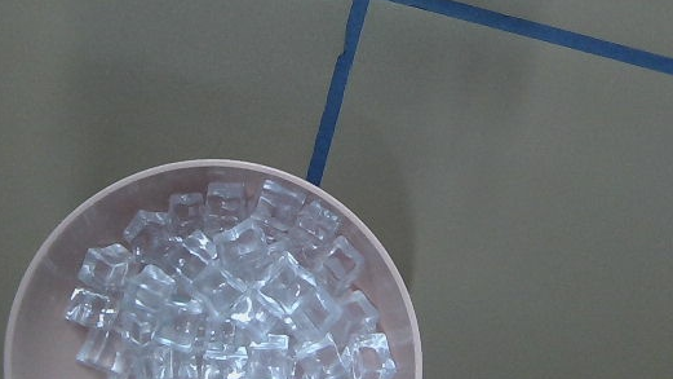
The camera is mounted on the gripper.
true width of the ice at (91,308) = 26 mm
